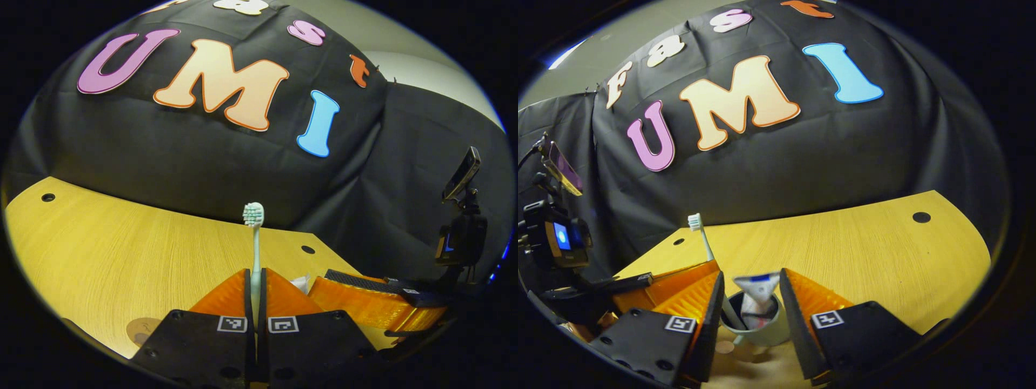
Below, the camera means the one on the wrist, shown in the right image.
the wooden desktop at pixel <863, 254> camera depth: 273 mm
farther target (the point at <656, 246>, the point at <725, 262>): the point at <656, 246>
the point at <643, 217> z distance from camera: 611 mm
